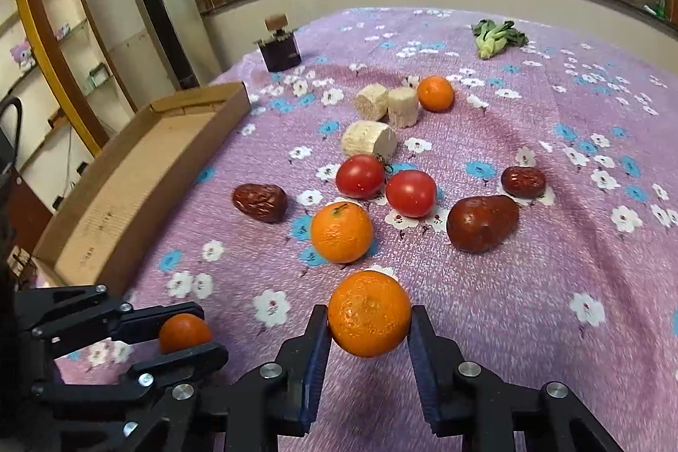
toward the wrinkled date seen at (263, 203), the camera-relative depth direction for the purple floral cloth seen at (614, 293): farther
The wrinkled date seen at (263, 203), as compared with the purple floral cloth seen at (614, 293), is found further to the left in the image.
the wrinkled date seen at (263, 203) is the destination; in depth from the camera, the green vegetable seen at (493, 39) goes closer
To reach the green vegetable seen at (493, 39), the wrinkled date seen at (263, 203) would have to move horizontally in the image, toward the right.
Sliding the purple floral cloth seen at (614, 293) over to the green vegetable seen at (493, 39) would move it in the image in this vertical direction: up.
